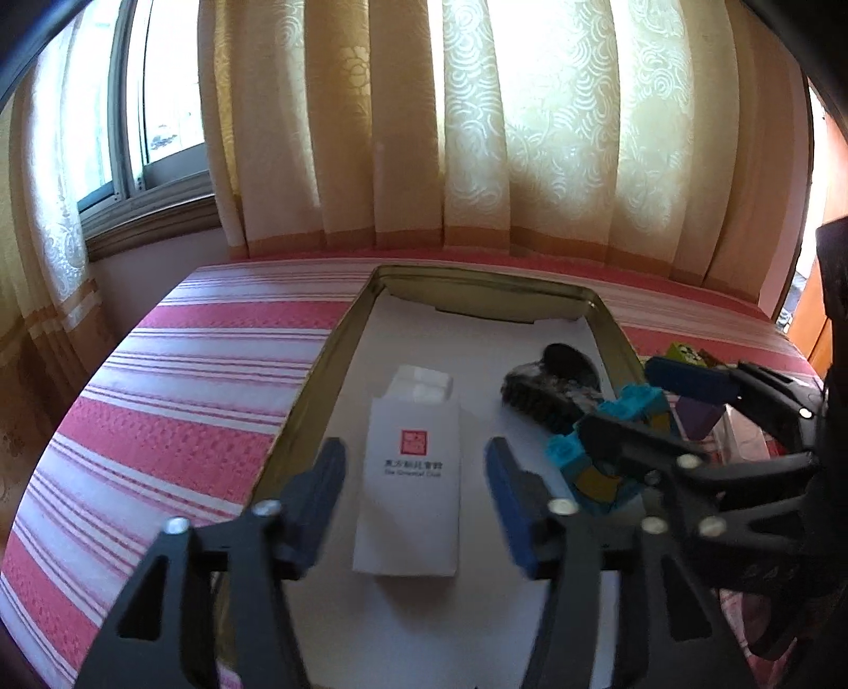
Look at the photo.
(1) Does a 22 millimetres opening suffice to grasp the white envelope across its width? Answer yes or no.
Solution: No.
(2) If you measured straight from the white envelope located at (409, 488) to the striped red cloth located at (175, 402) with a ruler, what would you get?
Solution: 207 millimetres.
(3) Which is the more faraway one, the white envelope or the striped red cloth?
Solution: The striped red cloth.
